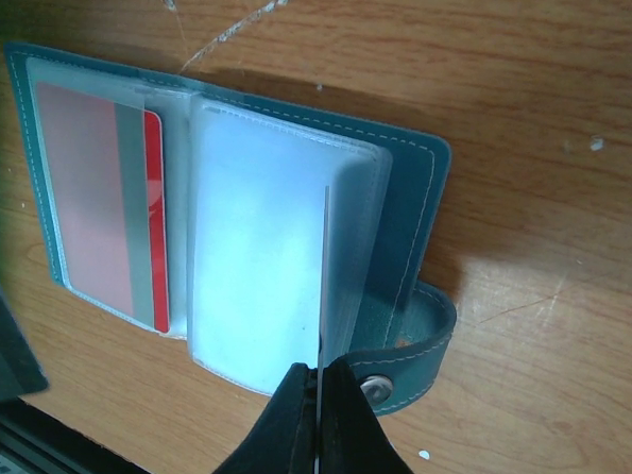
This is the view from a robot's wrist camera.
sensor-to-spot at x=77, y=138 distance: 141 mm
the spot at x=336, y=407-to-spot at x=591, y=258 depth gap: 31 mm
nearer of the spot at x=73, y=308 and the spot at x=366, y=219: the spot at x=366, y=219
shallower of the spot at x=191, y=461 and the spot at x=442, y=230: the spot at x=442, y=230
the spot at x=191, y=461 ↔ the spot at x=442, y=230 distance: 186 mm
